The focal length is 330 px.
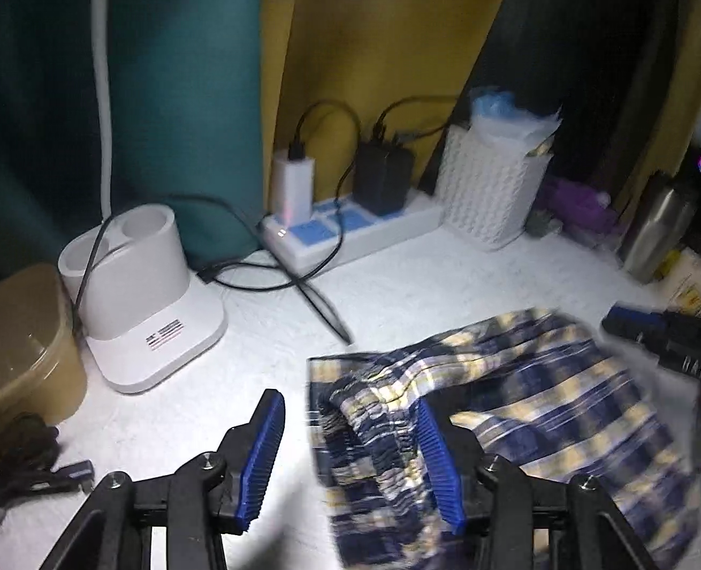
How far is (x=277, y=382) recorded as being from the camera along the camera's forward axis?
189 mm

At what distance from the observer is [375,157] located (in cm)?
28.4

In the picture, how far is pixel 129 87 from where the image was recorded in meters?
0.117

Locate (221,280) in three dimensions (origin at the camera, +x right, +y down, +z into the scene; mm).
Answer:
(-103, -5, 247)

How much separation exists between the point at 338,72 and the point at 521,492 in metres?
0.295

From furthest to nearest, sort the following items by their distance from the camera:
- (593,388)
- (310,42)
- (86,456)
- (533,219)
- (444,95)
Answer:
1. (533,219)
2. (444,95)
3. (310,42)
4. (593,388)
5. (86,456)

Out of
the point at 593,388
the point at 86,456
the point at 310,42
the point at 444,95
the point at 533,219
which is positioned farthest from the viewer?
the point at 533,219

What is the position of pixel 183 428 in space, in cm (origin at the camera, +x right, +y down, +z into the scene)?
(-9.6, 8.0, 15.5)

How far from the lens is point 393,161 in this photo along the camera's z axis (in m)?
0.281

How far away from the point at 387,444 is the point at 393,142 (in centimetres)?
24.9

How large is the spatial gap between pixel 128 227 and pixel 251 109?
0.106m

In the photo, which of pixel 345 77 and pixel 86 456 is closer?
pixel 86 456

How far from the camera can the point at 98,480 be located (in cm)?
11.5

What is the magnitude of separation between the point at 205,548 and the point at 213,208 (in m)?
0.221

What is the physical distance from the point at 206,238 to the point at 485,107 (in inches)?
11.09

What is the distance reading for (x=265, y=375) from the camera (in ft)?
0.630

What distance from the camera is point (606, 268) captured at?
357mm

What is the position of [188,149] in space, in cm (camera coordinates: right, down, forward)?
(-9.8, -8.5, 17.1)

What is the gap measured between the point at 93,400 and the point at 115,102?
7.06 inches

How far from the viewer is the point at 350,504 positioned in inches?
5.12

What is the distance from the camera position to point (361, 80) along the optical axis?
0.799ft

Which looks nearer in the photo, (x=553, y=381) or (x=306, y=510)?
(x=306, y=510)

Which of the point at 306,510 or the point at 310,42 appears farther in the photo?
the point at 310,42
